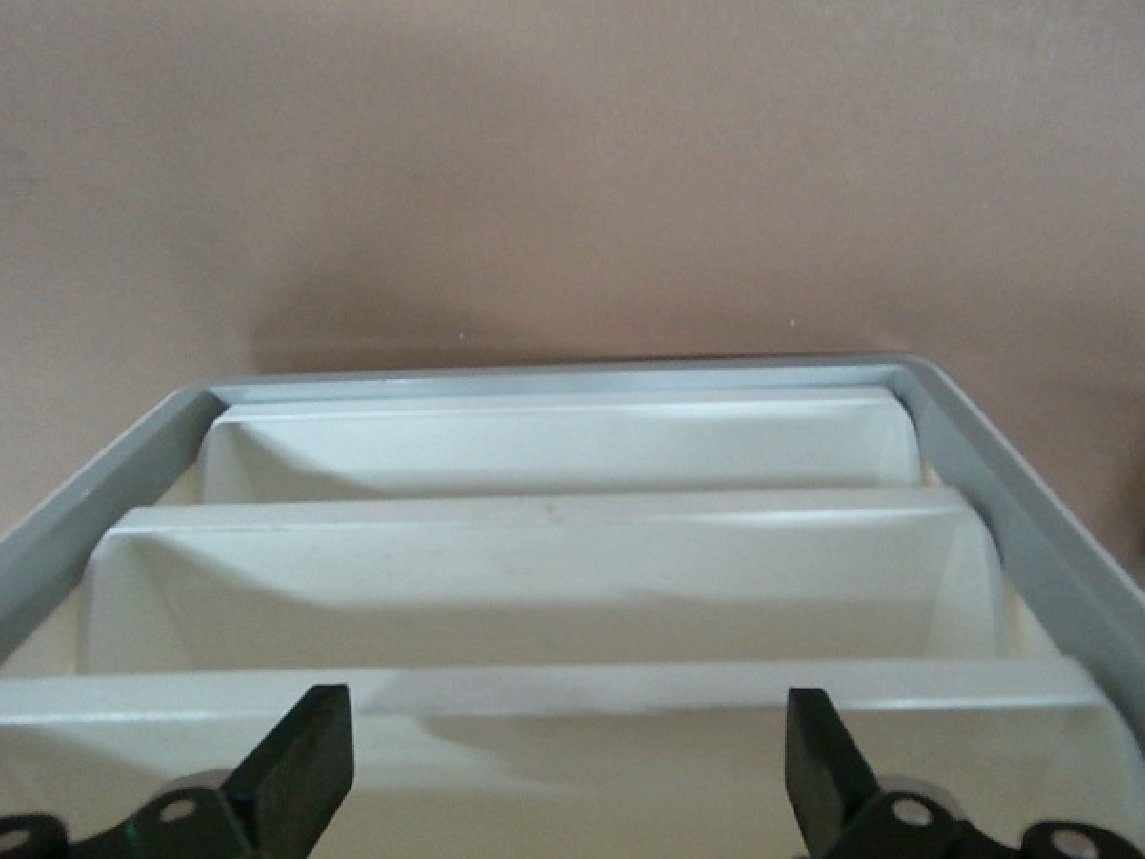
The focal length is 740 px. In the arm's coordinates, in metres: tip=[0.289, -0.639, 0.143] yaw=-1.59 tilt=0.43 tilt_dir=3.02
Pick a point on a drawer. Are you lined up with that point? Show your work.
Drawer: pixel (572, 694)
Where the gripper would land: (569, 729)
Offset right in the image ≈ 0.002 m
Offset up in the image ≈ 0.016 m
Image right, in the arm's axes = (cos(yaw), sin(yaw)) = (cos(-1.59), sin(-1.59)) = (-0.019, -1.000)
Image up, in the arm's axes = (-sin(yaw), cos(yaw)) = (1.000, -0.019)
Move = offset right × image right + offset up × image up = 0.002 × (-0.019, -1.000) + 0.016 × (1.000, -0.019) = (0.016, -0.002) m
New position = tip + move = (0.289, -0.639) + (0.016, -0.002) = (0.305, -0.641) m
Length of the move = √(0.016² + (-0.002)²) = 0.016 m
Lined up (within 0.02 m)? 0.016 < 0.02, so yes
